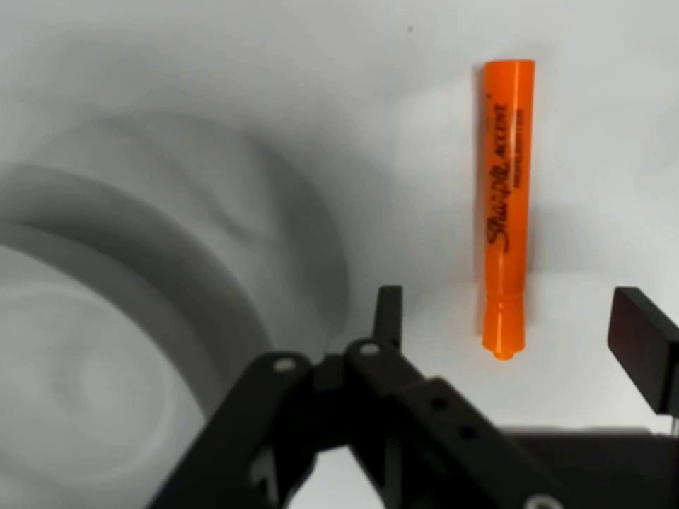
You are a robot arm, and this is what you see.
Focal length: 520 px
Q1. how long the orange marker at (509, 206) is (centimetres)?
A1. I'd say 11.8 cm.

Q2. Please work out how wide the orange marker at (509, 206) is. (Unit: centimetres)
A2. My estimate is 1.7 cm.

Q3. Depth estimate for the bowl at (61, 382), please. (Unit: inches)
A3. The bowl at (61, 382) sits about 8.4 in away.

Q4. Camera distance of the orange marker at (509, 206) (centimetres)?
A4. 19.8 cm from the camera.

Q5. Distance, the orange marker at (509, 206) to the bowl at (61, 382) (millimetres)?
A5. Roughly 196 mm in a straight line.

